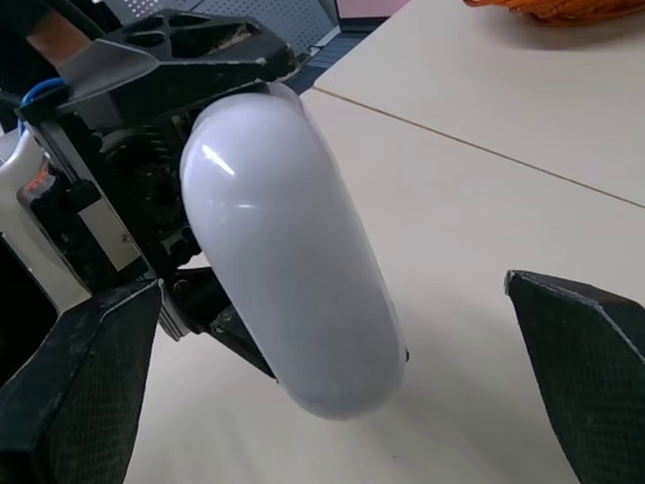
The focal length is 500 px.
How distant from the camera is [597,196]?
0.29 meters

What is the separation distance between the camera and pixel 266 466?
0.28 meters

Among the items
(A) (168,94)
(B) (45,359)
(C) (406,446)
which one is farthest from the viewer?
(C) (406,446)

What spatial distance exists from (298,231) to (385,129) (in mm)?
406

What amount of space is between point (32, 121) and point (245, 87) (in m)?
0.06

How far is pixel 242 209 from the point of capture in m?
0.07

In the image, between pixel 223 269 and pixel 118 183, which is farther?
pixel 118 183

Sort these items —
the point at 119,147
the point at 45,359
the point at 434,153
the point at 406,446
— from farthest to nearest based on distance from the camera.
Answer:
the point at 434,153, the point at 406,446, the point at 119,147, the point at 45,359

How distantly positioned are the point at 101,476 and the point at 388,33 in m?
0.63

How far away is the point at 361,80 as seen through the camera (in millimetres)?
565

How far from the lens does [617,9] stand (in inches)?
14.80

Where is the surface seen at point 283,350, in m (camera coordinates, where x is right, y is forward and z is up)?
(-0.006, 0.081, -0.018)

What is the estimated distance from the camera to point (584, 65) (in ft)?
1.22

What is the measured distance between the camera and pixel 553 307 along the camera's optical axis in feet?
0.29

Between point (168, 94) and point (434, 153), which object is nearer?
point (168, 94)

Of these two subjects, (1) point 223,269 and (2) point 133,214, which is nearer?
(1) point 223,269

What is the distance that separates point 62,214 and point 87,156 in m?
0.02

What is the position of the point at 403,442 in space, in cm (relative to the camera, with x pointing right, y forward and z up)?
(4.0, 24.7, -9.9)

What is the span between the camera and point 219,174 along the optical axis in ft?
0.24

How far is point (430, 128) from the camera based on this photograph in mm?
424

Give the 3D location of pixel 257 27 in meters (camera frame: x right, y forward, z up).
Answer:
(-0.013, 0.097, 0.042)

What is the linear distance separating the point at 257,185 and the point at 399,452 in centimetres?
21.1

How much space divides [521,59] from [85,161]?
0.40m
